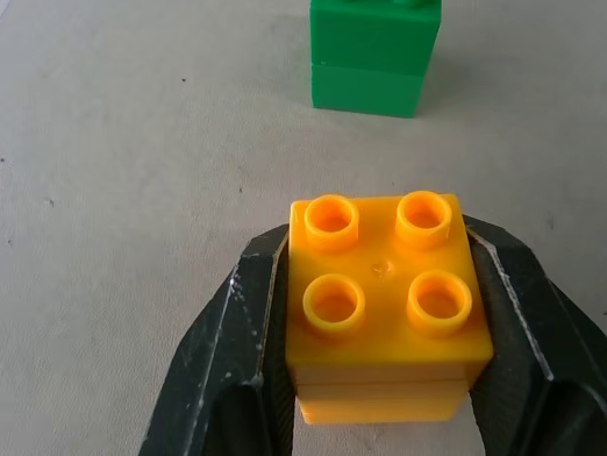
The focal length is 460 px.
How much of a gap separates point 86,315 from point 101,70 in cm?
7.8

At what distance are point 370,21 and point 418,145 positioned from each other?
0.116ft

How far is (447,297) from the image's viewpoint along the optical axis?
0.246ft

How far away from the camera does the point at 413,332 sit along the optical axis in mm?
73

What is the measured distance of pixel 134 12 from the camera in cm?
15.3

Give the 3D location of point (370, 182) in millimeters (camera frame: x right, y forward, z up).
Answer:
(17, 118, 12)

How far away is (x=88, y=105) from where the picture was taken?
0.450 ft

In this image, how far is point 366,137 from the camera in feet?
0.411

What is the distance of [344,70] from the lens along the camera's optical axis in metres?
0.121

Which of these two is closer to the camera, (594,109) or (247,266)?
(247,266)

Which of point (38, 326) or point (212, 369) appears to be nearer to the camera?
point (212, 369)

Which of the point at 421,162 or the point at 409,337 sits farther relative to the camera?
the point at 421,162

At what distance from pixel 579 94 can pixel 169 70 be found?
12.3cm

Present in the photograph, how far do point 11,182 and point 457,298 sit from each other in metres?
0.119

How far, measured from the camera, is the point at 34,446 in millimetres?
98

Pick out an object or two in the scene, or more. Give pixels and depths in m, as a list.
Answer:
- yellow cube [381,301]: 0.077 m
- green cube [377,22]: 0.105 m

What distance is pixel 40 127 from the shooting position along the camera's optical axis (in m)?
0.134

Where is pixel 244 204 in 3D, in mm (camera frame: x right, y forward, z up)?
(-15, 118, 6)
